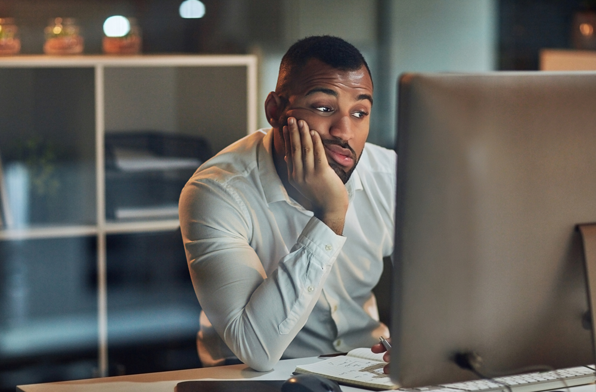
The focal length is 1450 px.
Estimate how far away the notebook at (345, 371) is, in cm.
221.5
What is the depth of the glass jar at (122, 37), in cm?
311.3
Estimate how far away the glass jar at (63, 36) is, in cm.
304.1
